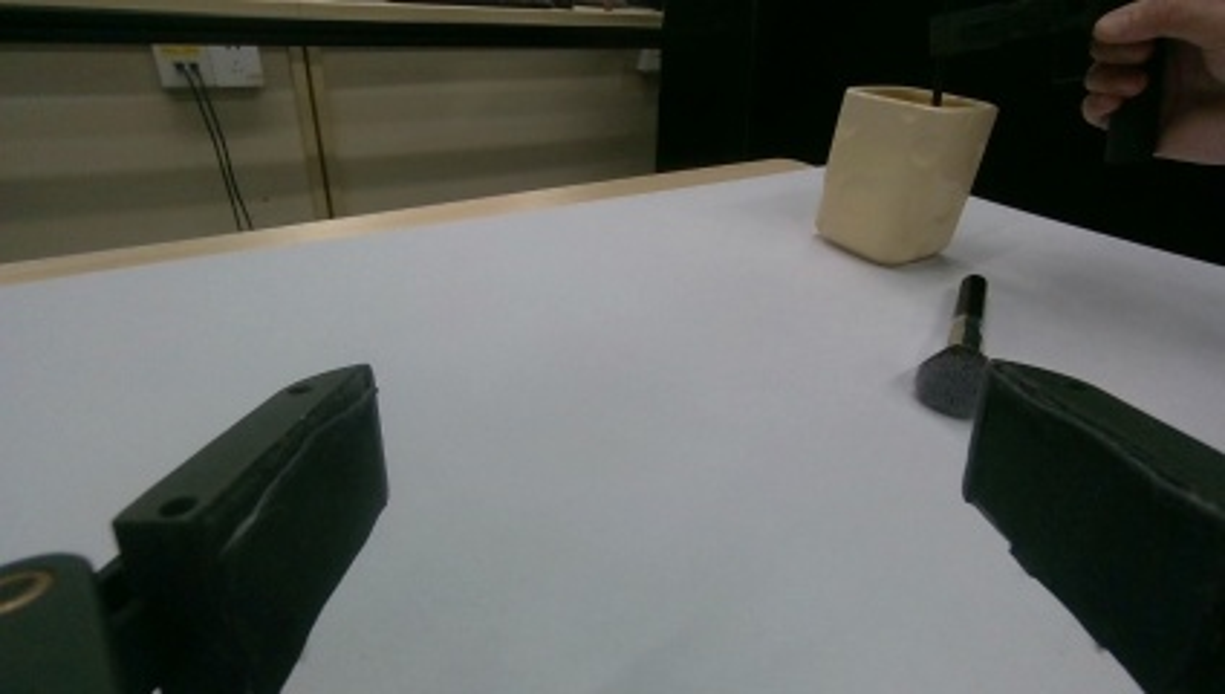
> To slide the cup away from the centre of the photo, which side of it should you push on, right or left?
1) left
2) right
1
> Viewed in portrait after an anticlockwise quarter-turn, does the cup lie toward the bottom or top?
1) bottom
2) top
2
